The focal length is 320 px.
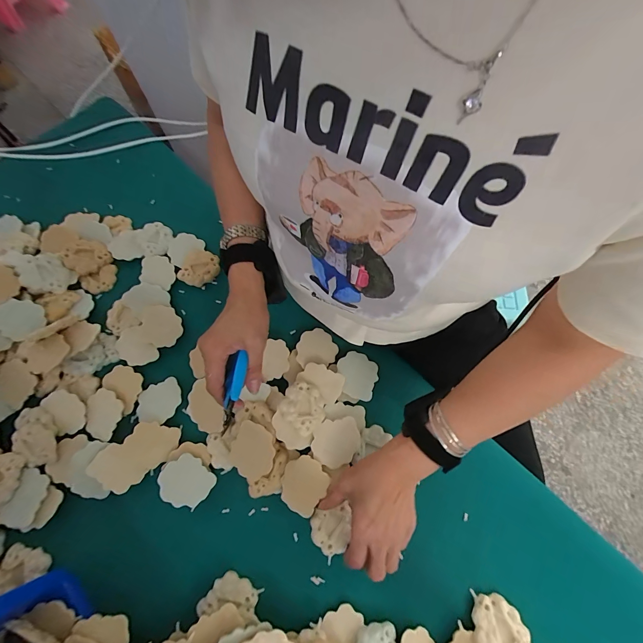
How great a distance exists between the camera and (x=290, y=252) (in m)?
0.296

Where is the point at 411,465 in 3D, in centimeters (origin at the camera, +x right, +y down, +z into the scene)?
(9.5, 15.1, 33.7)

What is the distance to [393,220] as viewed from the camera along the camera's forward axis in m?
0.189

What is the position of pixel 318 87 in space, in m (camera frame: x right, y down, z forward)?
(-0.001, -0.120, 0.165)

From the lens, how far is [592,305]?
22.6 centimetres

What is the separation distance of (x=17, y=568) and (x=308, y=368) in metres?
0.411

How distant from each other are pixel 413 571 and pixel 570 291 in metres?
0.361

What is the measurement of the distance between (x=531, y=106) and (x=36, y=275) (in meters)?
0.600

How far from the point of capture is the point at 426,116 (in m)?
0.150

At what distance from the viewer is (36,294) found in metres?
0.474

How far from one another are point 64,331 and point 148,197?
0.875ft

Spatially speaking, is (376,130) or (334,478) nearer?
(376,130)

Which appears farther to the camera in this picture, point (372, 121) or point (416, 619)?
point (416, 619)

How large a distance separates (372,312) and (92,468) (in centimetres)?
39.7

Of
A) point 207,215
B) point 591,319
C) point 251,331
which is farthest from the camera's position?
point 207,215

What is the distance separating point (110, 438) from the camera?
1.395ft

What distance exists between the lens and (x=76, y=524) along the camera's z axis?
0.396 metres

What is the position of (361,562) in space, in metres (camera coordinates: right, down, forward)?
(0.042, 0.258, 0.344)

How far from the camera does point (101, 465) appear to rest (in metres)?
0.401

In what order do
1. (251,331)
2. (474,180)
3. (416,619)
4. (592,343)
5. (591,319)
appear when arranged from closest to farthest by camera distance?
(474,180), (591,319), (592,343), (251,331), (416,619)

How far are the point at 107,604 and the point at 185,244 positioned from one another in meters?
0.472

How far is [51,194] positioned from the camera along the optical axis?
576 mm
